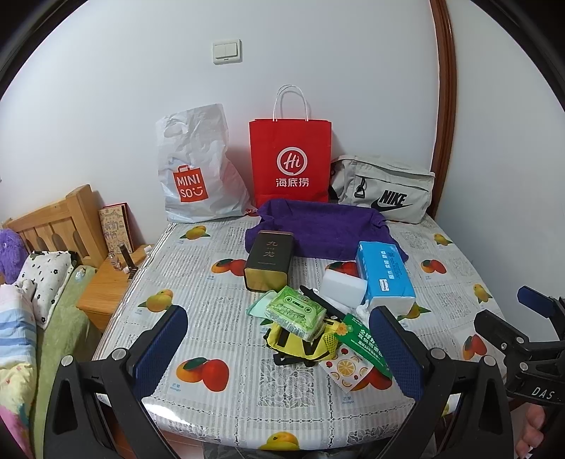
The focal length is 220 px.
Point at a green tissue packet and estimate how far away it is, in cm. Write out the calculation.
Location: (295, 312)
Opposite edges: (287, 330), (307, 297)
Size in the image = √((307 - 287)² + (330 - 297)²) = 39 px
True size ≈ 5.5 cm
Distance from the camera = focal length · true size / size in the image = 220 · 5.5 / 39 = 31.0 cm
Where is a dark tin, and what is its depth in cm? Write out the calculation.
Location: (269, 261)
Opposite edges: (247, 258), (289, 265)
Size in the image = √((289 - 247)² + (265 - 258)²) = 43 px
True size ≈ 7.8 cm
Distance from the camera = focal length · true size / size in the image = 220 · 7.8 / 43 = 39.9 cm
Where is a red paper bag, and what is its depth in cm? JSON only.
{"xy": [291, 159], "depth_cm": 58.2}
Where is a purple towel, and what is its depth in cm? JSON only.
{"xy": [317, 230], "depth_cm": 57.9}
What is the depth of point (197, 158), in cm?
48.3
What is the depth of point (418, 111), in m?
0.58
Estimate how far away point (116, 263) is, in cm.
67.8
